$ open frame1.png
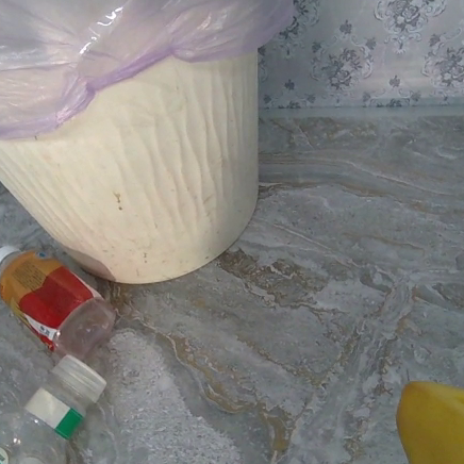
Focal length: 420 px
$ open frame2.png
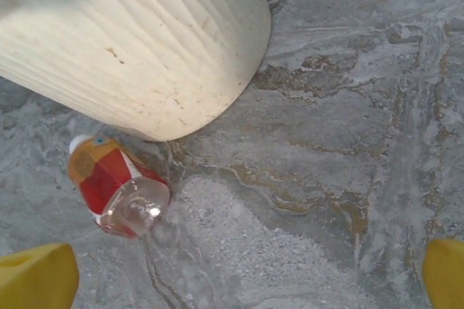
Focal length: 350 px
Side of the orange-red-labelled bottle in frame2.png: left.
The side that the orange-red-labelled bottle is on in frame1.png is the left.
